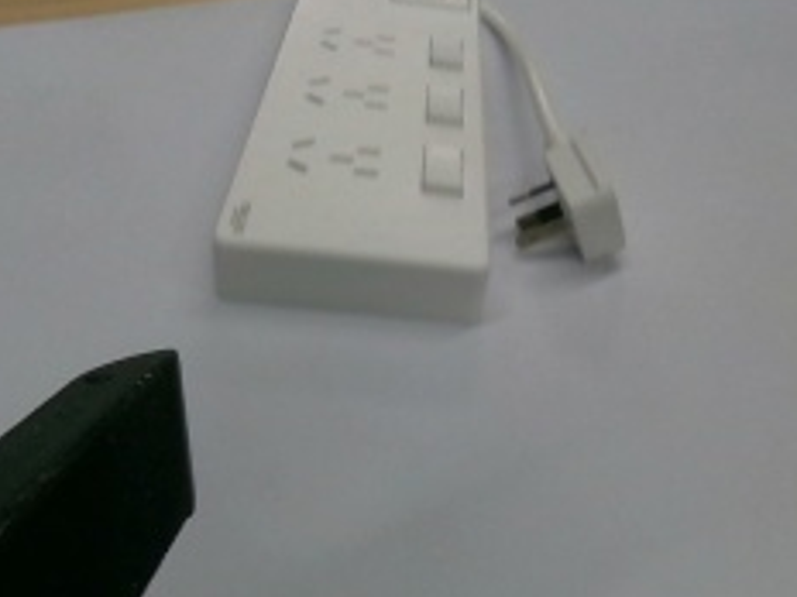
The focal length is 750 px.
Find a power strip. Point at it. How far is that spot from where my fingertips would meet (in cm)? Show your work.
Where the fingertips would meet: pixel (500, 386), depth ~ 11.4 cm
Power strip: pixel (352, 221), depth ~ 23.8 cm
Ahead = object depth - fingertip depth = 23.8 - 11.4 = 12.4 cm
Right of the fingertips ~ -3.7 cm
Down from the fingertips ~ -4.4 cm
Distance = sqrt(ahead**2 + right**2 + down**2) = sqrt(12.4**2 + (-3.7)**2 + (-4.4)**2) = 13.7 cm
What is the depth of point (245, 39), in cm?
35.9
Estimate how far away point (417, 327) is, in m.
0.243
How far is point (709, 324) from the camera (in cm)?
26.1
